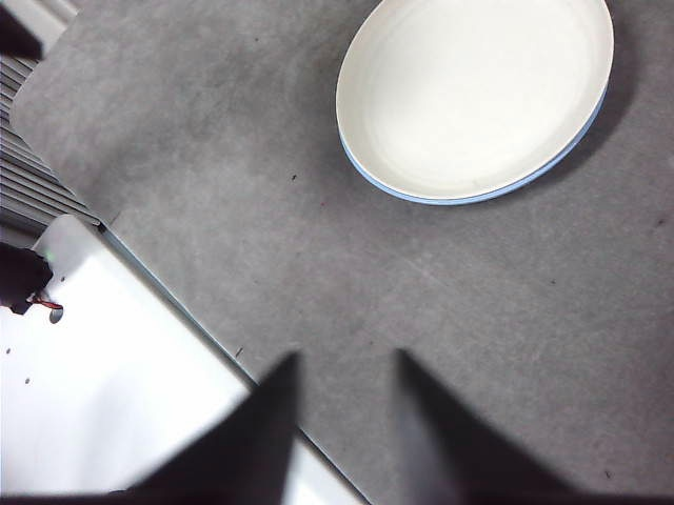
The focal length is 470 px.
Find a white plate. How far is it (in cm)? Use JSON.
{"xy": [467, 95], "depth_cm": 37.2}
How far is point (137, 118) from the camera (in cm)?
53.4
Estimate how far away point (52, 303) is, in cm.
48.4
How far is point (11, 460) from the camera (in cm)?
44.6
